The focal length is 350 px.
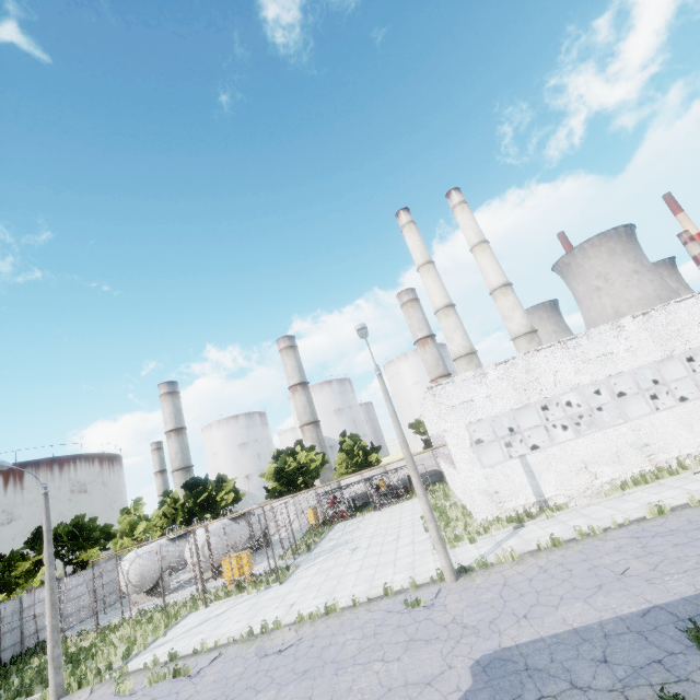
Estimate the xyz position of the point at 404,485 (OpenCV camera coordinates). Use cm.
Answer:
(619, 1545, 4003)

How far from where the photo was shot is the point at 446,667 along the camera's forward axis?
8.73 meters

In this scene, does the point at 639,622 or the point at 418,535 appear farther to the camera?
the point at 418,535

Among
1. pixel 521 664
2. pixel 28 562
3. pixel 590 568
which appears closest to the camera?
pixel 521 664

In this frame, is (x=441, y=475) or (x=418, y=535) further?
(x=441, y=475)

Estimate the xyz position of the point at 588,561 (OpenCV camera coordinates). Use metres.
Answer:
(7.85, 6.95, 11.50)

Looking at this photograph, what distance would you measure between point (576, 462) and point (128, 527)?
45.5m

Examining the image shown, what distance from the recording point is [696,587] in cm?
858

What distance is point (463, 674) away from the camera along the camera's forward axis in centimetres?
831

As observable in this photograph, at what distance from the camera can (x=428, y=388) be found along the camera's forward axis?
68.0ft

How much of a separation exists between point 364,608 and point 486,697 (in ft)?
23.5

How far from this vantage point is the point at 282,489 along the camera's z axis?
1722 inches

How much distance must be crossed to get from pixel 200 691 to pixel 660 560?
1496cm

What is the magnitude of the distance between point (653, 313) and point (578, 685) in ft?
65.1

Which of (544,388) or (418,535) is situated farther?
(418,535)

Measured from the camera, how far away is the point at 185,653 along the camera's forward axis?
14977mm

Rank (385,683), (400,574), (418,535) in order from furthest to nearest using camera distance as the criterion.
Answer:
(418,535), (400,574), (385,683)

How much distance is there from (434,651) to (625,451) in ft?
49.8

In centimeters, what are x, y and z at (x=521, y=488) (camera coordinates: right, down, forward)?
(913, 738, 1867)

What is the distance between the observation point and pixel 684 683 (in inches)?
246

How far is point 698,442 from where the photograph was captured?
58.5 ft

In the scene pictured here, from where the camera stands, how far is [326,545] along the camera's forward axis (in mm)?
26922

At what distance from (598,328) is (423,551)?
15665 millimetres
